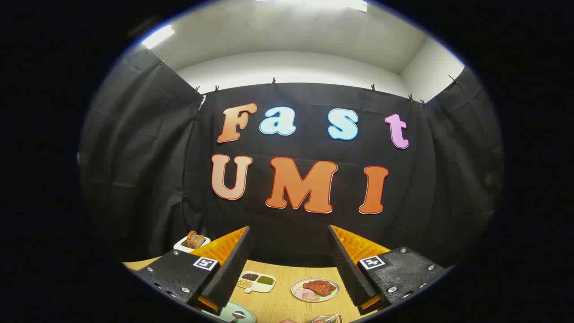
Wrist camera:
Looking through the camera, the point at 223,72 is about 44.9 in away.
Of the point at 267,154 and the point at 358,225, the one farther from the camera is the point at 267,154.
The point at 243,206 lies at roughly 32.4 in from the camera.
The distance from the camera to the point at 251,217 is 31.5 in.
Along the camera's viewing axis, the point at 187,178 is 35.1 in out.
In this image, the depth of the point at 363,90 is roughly 32.7 in.
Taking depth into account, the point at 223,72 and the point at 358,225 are 77.0 in apart.
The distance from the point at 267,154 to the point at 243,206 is 15.4 in.
